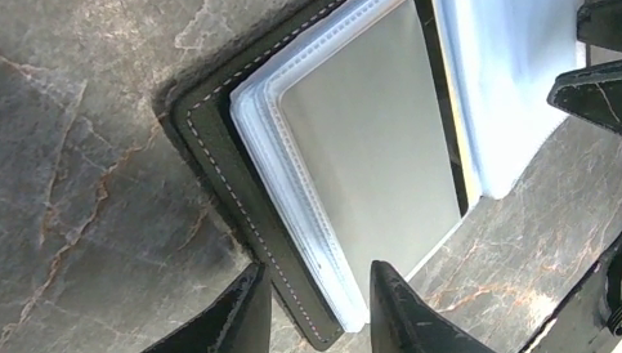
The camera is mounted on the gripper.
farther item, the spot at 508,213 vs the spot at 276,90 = The spot at 508,213
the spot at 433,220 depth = 186 mm
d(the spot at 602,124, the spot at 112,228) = 152 mm
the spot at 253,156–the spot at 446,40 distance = 67 mm
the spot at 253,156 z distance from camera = 134 mm
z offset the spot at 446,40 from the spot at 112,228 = 33 mm
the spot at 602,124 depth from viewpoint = 179 mm
